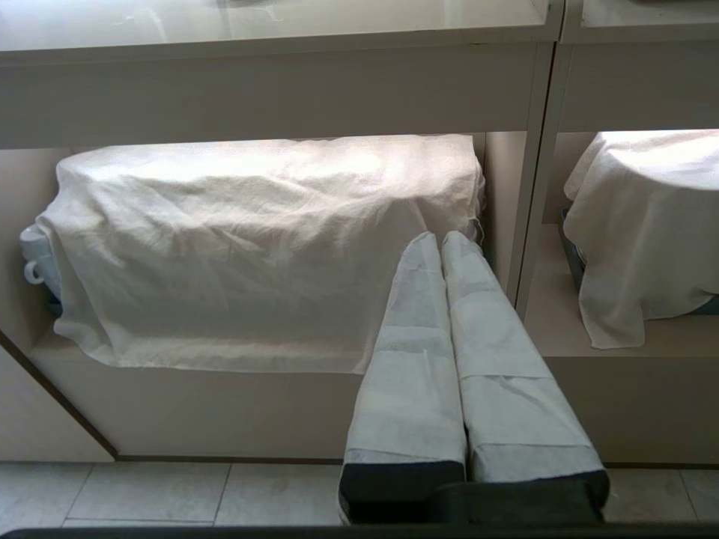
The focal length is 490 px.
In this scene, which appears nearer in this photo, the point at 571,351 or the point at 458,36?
the point at 458,36

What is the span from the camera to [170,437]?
1050 millimetres

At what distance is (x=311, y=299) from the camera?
800mm

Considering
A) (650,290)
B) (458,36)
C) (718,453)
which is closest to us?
(458,36)

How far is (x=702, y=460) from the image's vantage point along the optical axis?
0.936 meters

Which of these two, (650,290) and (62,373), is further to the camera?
(62,373)

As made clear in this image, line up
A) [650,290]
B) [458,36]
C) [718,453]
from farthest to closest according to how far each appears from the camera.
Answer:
[718,453], [650,290], [458,36]

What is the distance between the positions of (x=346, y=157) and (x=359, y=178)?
0.068 m

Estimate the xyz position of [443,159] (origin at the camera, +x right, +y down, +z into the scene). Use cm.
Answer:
(14.1, -18.1, 79.4)

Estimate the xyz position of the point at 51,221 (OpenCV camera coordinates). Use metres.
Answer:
(-0.501, -0.079, 0.837)

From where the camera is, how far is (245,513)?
1.035m

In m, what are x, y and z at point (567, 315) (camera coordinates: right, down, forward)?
(0.356, 0.078, 0.800)

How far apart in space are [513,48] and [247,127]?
278 millimetres

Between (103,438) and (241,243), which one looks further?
(103,438)

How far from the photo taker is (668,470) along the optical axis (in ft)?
3.198

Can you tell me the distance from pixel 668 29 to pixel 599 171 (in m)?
0.334

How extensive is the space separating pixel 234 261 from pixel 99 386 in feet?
1.245

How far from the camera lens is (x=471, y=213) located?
0.739 meters

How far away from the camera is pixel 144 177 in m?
0.852

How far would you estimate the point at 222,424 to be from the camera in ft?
3.241

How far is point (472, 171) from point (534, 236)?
7.98 inches

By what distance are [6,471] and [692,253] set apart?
4.840 ft

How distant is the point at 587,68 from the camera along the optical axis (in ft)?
1.453
